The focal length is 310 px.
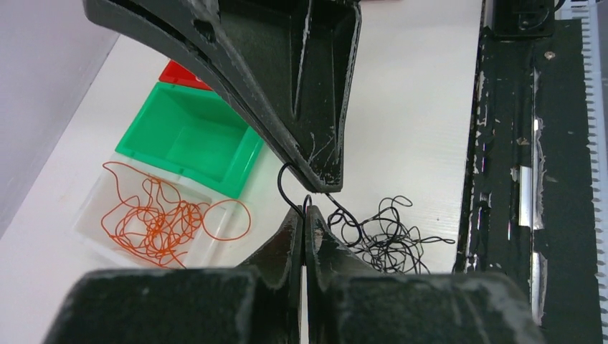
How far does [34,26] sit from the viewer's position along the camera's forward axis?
0.553 meters

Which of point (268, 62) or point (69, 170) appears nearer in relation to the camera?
point (268, 62)

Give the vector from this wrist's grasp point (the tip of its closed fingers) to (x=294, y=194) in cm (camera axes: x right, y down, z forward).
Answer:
(-1.8, 1.0, 26.2)

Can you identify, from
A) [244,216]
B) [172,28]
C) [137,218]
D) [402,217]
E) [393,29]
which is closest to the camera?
[172,28]

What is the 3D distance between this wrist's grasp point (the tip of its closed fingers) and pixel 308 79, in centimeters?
6.1

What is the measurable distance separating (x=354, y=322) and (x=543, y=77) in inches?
18.50

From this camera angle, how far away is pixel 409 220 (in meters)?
0.360

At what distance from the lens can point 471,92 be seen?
15.80 inches

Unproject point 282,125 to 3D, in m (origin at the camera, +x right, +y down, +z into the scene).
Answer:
(-0.011, -0.019, 0.123)

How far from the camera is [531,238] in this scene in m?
0.319

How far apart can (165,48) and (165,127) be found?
0.385 meters

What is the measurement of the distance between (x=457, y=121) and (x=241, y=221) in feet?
1.011

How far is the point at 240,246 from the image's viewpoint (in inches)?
15.81

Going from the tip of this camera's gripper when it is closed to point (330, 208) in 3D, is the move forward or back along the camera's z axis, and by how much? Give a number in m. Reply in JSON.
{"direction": "forward", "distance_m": 0.241}

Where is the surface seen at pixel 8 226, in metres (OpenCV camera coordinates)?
(-0.526, 0.094, 0.537)

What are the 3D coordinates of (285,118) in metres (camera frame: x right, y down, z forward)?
(-0.010, -0.022, 0.125)

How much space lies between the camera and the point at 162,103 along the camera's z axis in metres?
0.456

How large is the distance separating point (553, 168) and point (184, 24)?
1.281 ft

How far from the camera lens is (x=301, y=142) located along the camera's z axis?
128mm

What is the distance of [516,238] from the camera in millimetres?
323

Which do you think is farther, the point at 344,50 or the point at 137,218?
the point at 137,218

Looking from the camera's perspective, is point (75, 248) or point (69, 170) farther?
point (69, 170)

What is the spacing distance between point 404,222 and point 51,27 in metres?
0.714

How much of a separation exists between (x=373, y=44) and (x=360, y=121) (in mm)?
138

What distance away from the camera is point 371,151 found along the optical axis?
15.99 inches

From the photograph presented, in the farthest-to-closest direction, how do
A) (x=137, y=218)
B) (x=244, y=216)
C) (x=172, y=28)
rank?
(x=137, y=218)
(x=244, y=216)
(x=172, y=28)

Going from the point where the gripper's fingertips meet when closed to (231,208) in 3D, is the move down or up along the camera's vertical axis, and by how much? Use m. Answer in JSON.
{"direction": "down", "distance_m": 0.026}
